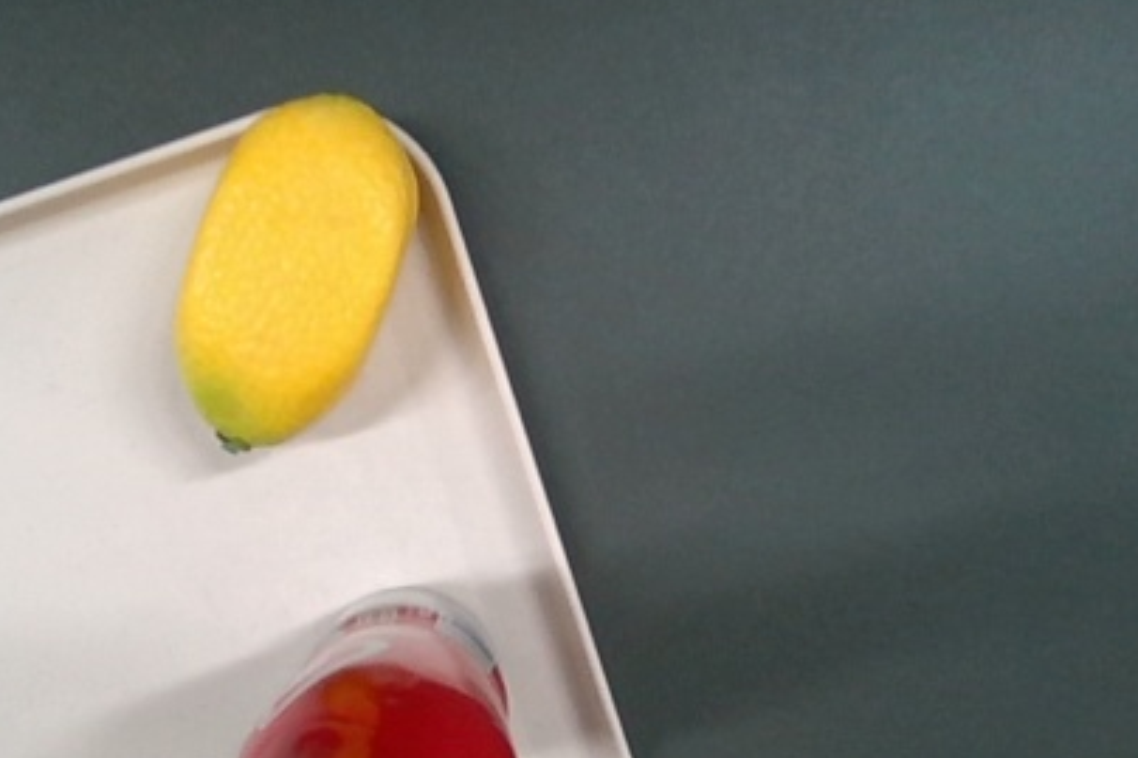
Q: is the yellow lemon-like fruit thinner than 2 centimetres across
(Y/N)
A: N
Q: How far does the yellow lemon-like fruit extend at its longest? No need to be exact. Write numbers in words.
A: nine centimetres
